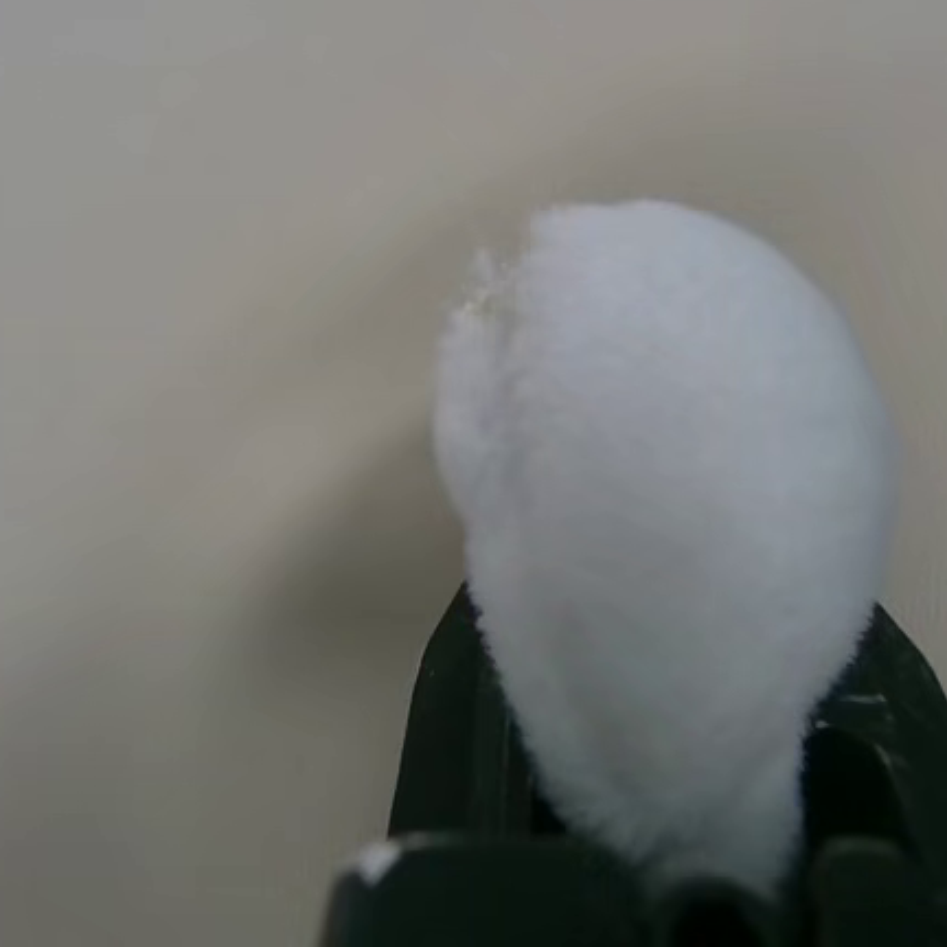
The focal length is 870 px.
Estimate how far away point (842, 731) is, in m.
0.061
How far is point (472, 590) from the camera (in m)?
0.066
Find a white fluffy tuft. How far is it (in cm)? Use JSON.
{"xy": [665, 437], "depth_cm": 5.9}
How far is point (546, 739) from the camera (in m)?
0.061
